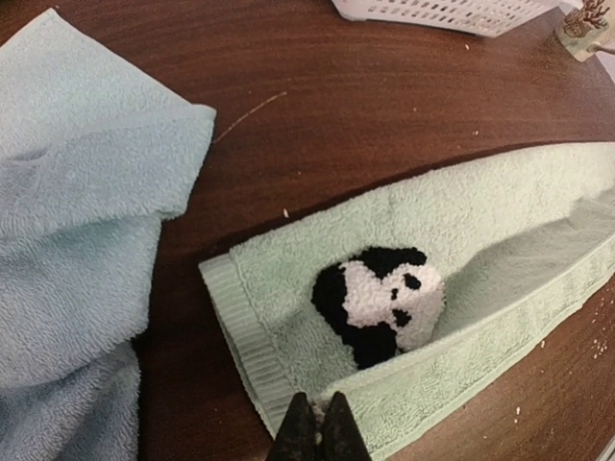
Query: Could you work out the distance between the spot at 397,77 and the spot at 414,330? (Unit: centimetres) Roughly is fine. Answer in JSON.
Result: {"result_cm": 17}
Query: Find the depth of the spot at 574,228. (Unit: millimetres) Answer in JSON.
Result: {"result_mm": 213}
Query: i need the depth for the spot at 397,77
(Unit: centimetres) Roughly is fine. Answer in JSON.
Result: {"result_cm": 21}
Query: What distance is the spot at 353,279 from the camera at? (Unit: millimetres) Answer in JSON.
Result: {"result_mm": 146}
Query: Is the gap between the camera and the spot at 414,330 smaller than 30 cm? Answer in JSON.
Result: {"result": true}
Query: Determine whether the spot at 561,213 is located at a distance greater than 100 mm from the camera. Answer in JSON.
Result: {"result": true}
